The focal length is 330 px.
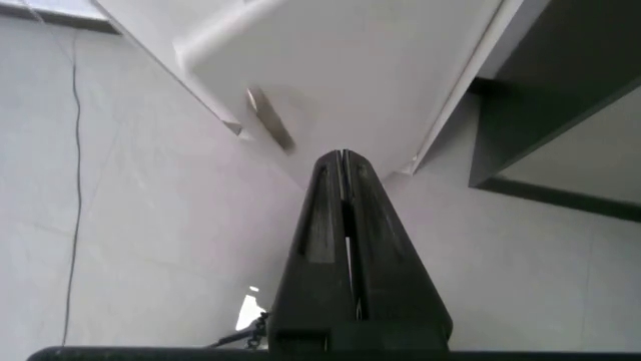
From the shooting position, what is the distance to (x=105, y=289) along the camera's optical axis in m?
1.024

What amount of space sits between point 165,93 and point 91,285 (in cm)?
66.4

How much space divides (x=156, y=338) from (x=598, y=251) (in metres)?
1.216

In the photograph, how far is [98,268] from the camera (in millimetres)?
1045

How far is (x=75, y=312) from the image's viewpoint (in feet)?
3.388

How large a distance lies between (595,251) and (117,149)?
1418 mm

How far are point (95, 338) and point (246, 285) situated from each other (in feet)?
1.711

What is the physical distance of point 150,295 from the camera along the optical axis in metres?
0.989

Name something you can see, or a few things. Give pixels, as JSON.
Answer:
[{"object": "half-open door", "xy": [381, 90]}]

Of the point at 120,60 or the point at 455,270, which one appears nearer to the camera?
the point at 455,270

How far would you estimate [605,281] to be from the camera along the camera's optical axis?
78.4 centimetres

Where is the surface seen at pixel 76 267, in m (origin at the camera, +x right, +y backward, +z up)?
(-0.788, -1.061, -0.287)

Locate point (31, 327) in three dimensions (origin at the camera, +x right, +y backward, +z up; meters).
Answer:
(-0.925, -1.052, -0.478)

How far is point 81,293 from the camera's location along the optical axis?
3.410 ft

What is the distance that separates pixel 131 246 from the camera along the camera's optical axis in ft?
3.387

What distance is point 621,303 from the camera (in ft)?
2.518
